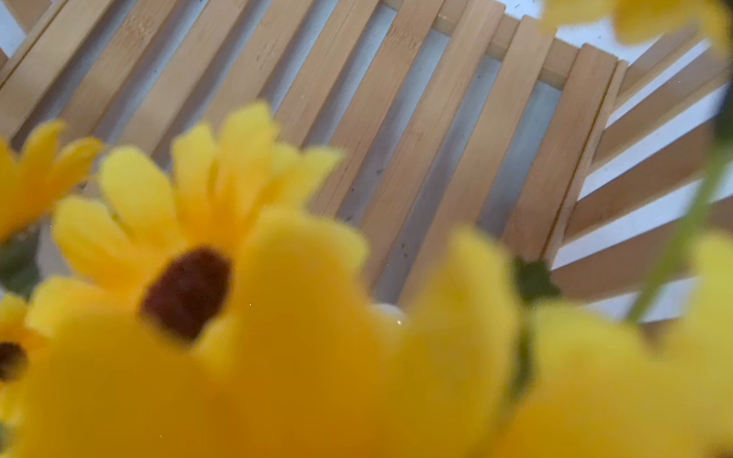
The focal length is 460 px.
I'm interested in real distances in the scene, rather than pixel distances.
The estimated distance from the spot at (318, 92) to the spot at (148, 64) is 9 centimetres.
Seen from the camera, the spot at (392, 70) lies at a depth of 26 centimetres.
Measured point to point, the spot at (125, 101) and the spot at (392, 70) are 14 centimetres apart.
